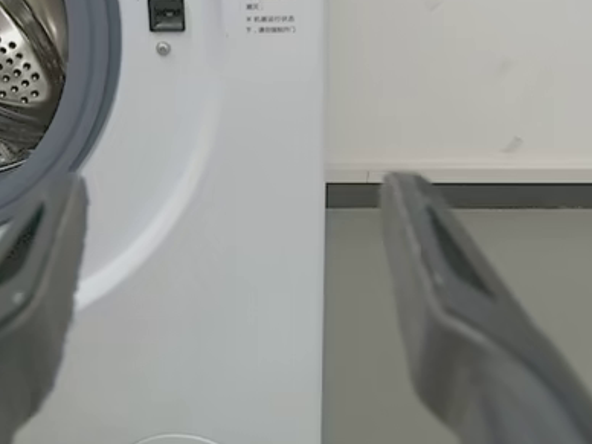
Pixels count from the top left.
What is the depth value of the spot at (135, 67), in millimeters?
approx. 474 millimetres

distance camera the spot at (586, 116)
Use millimeters.
approx. 1123 millimetres

Using depth, how far is the spot at (205, 75) from the spot at (310, 130), in millimeters?
approx. 75 millimetres

Which one is more distant from the lens: the spot at (310, 130) or the spot at (495, 46)?
the spot at (495, 46)

what is distance between the spot at (495, 46) and the spot at (586, 116)
Use millimeters.
approx. 176 millimetres

